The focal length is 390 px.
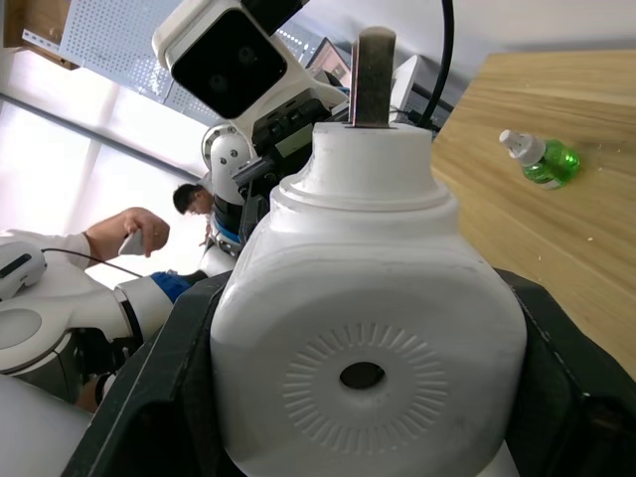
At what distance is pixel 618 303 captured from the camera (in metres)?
0.319

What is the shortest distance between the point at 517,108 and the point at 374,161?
0.550 metres

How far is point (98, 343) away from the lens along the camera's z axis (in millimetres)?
296

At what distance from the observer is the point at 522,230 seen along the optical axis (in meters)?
0.435

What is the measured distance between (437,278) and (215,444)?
5.1 centimetres

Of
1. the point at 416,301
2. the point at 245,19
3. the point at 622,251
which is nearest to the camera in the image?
the point at 416,301

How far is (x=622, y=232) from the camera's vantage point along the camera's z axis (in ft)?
1.084

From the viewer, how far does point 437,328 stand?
6.6 cm

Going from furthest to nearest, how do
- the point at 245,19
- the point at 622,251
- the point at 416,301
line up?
1. the point at 622,251
2. the point at 245,19
3. the point at 416,301

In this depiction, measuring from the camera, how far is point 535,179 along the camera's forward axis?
1.361ft

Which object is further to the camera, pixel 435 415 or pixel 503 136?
pixel 503 136

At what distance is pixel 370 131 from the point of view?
0.065 m

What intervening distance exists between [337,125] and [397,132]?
17 mm

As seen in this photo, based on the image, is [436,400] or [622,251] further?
[622,251]

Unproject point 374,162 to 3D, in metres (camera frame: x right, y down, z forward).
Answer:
(0.010, -0.013, 0.066)

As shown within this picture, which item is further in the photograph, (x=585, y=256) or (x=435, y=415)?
(x=585, y=256)

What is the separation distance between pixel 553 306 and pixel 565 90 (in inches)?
19.30

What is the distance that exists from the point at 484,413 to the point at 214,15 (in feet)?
0.518

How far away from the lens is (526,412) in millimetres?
68

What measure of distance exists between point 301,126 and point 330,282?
126 mm

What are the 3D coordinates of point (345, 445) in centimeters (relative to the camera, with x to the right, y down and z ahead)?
(0.5, 4.0, 7.4)

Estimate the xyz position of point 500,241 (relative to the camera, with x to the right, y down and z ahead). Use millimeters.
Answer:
(218, 3, 459)

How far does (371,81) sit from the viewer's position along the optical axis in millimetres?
71
